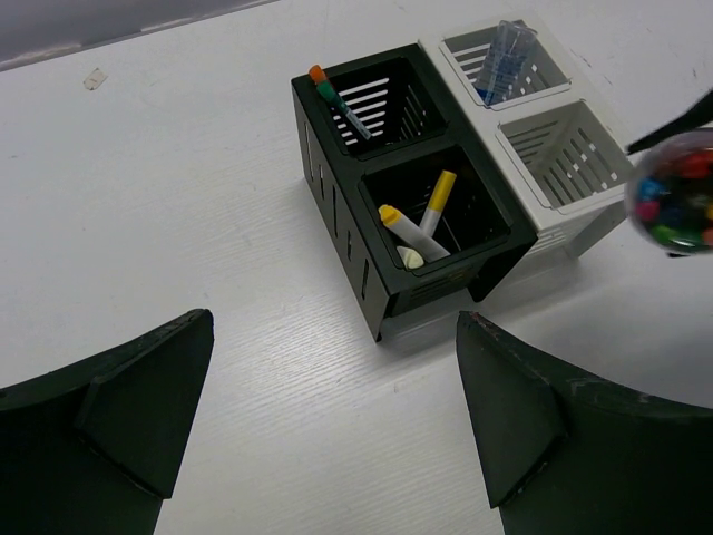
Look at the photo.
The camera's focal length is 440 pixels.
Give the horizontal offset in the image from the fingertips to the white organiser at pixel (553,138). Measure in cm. 17.4 cm right
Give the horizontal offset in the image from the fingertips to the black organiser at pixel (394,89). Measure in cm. 4.3 cm right
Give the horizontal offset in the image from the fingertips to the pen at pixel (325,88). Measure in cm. 1.3 cm left
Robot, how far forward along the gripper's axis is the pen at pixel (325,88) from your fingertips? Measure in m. approximately 0.224 m
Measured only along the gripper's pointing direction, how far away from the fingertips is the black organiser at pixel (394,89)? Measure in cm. approximately 26.9 cm
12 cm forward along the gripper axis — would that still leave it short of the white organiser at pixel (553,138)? yep
